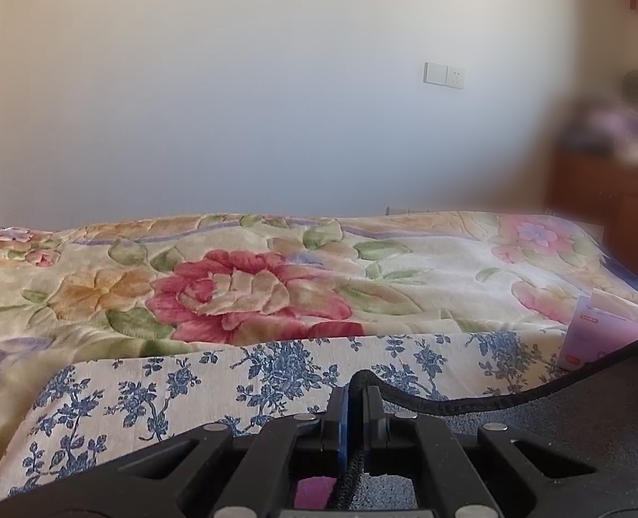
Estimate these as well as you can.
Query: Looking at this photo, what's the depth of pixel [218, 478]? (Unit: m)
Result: 0.08m.
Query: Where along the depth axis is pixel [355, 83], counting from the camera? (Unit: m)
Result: 1.42m.
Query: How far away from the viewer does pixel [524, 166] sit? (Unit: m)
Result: 1.62m.
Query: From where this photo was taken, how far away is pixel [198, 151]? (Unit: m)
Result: 1.43m.
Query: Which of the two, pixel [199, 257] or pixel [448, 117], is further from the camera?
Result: Pixel [448, 117].
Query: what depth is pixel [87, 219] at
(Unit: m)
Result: 1.43m.
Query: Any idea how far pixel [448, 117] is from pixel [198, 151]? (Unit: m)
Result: 0.97m.
